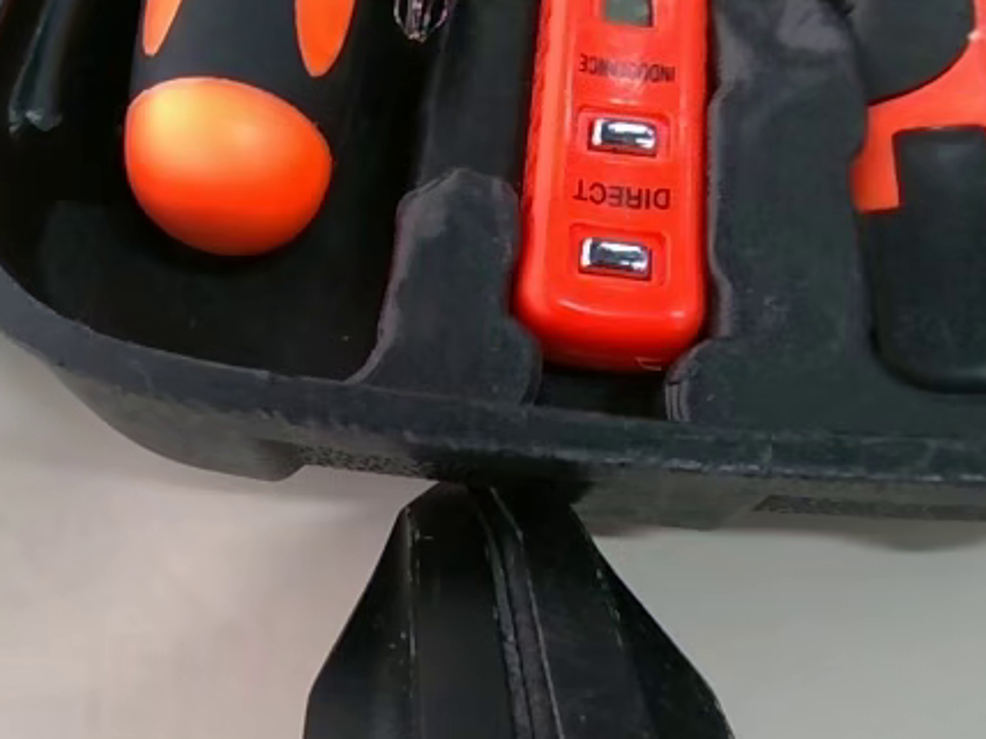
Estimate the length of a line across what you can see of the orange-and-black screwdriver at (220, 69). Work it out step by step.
Actual size: about 2.4 cm
Edges: (137, 58), (356, 89)
Size in pixels = sqrt((356 - 137)^2 + (89 - 58)^2) = 221 px
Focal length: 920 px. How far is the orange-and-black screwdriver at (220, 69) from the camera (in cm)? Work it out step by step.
Distance from the camera = focal length * actual size / size in pixels = 920 * 2.4 / 221 = 10.0 cm
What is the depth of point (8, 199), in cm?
8.8
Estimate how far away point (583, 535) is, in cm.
8.1
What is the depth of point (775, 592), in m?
0.101
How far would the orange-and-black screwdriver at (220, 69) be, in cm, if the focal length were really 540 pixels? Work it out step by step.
Distance from the camera = focal length * actual size / size in pixels = 540 * 2.4 / 221 = 5.9 cm
